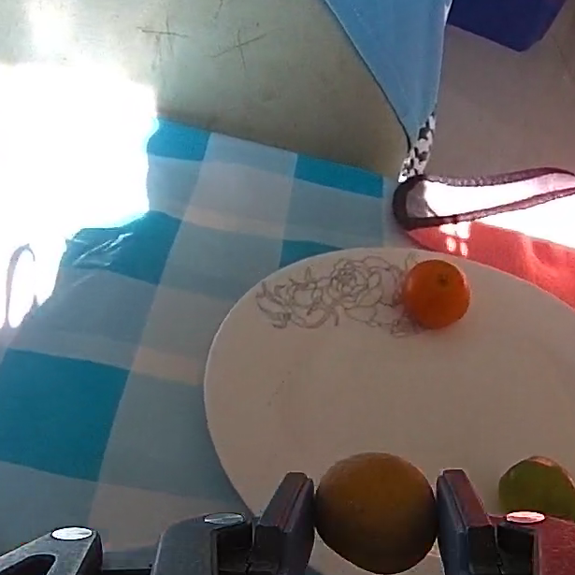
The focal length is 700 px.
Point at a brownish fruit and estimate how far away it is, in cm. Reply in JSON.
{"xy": [377, 508], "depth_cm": 13.8}
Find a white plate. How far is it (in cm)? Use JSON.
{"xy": [320, 368], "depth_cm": 29.5}
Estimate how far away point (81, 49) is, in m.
0.388
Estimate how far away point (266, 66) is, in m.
0.400
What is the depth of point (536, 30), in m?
1.732
